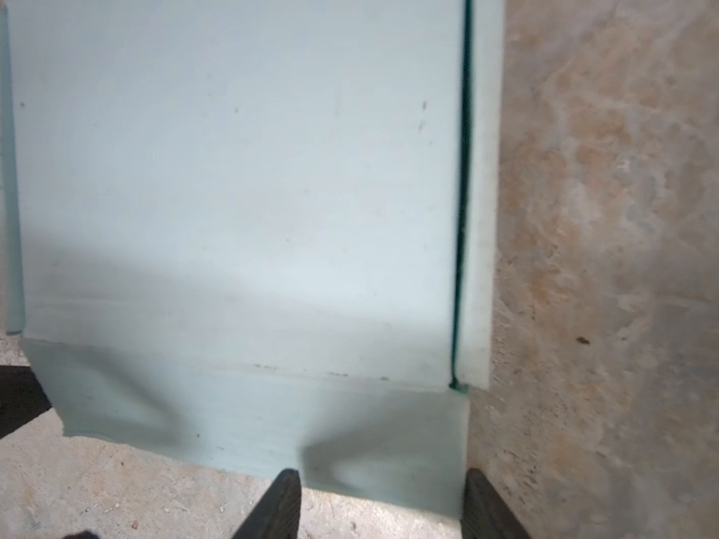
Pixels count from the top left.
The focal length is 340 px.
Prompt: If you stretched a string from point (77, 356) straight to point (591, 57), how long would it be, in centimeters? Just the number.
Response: 18.7

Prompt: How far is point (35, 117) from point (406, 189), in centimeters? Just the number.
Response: 12.4

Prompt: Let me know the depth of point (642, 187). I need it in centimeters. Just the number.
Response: 10.2

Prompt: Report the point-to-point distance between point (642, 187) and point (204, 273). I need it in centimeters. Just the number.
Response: 13.0

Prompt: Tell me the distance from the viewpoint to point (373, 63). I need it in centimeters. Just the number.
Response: 8.0

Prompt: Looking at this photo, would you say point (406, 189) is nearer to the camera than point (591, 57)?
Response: Yes

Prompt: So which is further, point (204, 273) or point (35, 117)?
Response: point (35, 117)

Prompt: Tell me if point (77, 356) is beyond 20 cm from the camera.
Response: No

